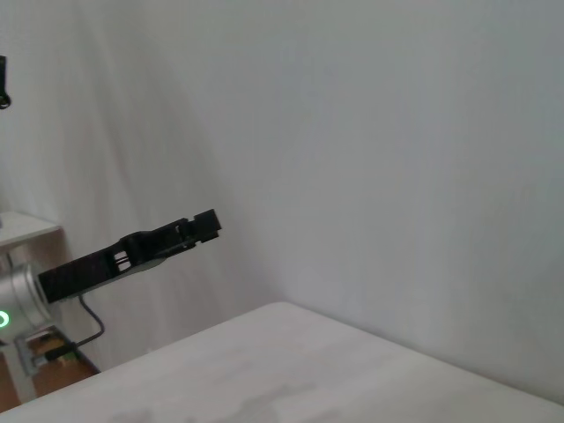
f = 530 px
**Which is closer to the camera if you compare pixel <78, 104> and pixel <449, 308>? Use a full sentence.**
Comparing how far pixel <78, 104> and pixel <449, 308> are from the camera, the nearer is pixel <449, 308>.

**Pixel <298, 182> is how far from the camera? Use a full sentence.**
The range from the camera to pixel <298, 182> is 0.74m.

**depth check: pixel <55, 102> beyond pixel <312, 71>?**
Yep.

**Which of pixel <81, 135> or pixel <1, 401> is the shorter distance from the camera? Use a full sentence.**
Of pixel <81, 135> and pixel <1, 401>, the camera is closer to pixel <81, 135>.

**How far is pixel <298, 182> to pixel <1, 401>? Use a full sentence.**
Going straight from pixel <298, 182> to pixel <1, 401> covers 1.93m.

